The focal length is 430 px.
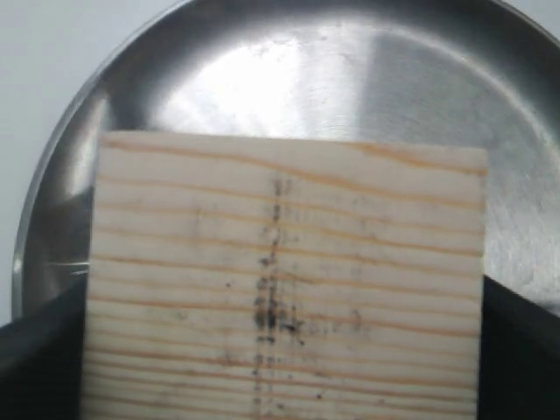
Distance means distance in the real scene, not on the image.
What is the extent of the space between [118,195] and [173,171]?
11 millimetres

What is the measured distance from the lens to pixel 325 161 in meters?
0.076

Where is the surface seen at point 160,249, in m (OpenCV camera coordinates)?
(-0.021, 0.011, 0.076)

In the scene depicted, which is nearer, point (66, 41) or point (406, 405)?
point (406, 405)

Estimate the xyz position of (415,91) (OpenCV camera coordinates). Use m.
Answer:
(0.063, -0.046, 0.201)

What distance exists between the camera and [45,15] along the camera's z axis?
0.688ft

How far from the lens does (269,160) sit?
0.077m

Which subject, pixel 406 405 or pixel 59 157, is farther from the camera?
pixel 59 157

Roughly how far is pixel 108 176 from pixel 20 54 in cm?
16.7

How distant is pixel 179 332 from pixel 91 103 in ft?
0.466

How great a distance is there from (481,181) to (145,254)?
0.061 m

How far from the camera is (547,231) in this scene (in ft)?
0.616

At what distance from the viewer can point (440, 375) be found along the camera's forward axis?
0.075 meters

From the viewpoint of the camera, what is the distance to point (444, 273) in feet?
0.247

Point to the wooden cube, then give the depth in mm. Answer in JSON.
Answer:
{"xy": [289, 279], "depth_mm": 75}

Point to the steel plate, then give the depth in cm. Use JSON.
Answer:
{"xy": [263, 70], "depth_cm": 20.2}

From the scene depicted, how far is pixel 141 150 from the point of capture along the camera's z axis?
0.078 metres

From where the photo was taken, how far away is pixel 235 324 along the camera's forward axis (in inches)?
2.96

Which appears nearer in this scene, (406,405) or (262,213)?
(406,405)
